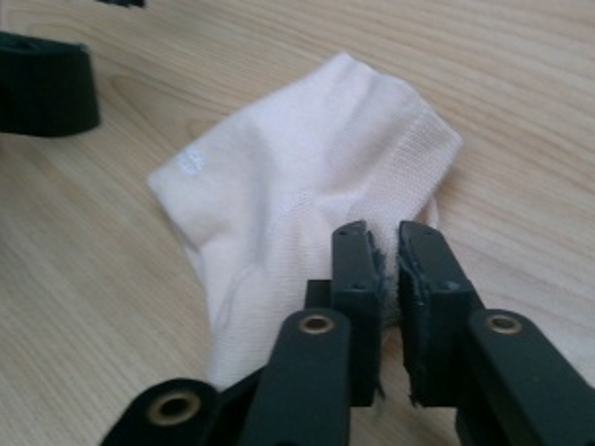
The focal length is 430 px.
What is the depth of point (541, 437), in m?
0.048
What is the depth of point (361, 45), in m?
0.173
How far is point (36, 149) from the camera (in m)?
0.184
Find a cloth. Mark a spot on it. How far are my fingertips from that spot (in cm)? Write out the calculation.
Where the fingertips would meet: pixel (383, 259), depth ≈ 11.2 cm
Cloth: pixel (331, 155), depth ≈ 11.2 cm
Forward = object depth - fingertip depth = 11.2 - 11.2 = 0.0 cm
Right of the fingertips ≈ -1.3 cm
Down from the fingertips ≈ -2.7 cm
Straight-line distance = √(forward² + right² + down²) = √(0.0² + (-1.3)² + (-2.7)²) = 3.0 cm
